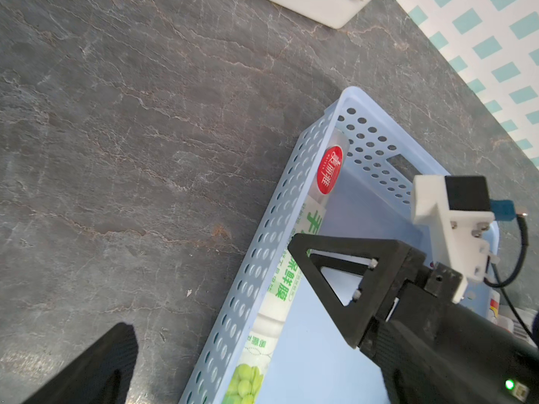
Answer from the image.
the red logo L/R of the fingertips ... Right.
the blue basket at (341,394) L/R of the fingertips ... Right.
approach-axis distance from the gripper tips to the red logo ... 0.17 metres.
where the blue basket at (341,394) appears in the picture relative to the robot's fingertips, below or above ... Below.
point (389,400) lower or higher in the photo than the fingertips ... Lower.
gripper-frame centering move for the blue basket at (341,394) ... Right: 0.10 metres, down: 0.22 metres.
